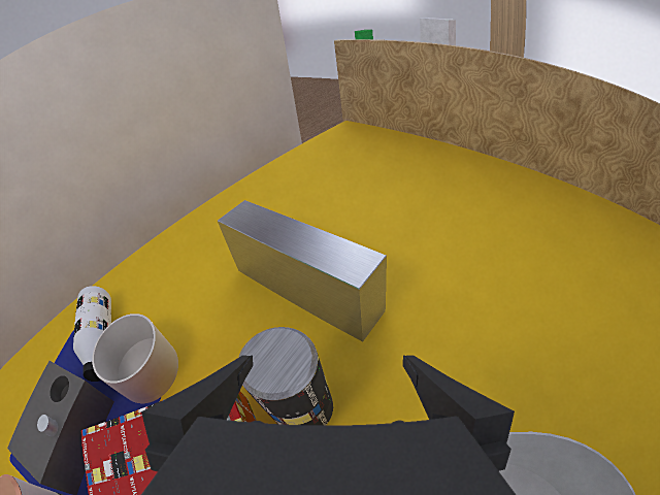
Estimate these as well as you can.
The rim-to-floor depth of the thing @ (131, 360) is 5 cm.
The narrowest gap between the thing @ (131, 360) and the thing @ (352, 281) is 16 cm.
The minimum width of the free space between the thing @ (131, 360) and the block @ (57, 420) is 2 cm.
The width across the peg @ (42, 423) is 2 cm.
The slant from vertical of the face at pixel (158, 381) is 1 degree.
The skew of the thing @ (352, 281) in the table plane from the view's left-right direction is 37 degrees.
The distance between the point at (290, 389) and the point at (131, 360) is 30 cm.
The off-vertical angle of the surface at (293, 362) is 90 degrees.
